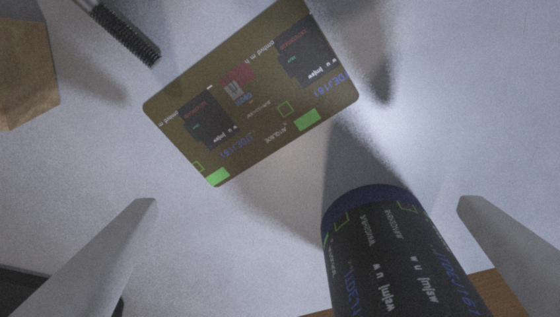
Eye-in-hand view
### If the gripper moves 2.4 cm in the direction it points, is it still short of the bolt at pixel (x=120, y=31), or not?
yep

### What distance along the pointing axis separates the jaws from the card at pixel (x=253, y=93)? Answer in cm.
5.4 cm

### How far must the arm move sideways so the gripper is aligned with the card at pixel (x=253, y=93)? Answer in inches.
left by 0.8 in

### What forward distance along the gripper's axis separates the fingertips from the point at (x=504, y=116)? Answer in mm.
53 mm

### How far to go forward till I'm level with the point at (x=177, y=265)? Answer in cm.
5.4 cm

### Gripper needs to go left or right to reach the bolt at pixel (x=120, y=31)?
left

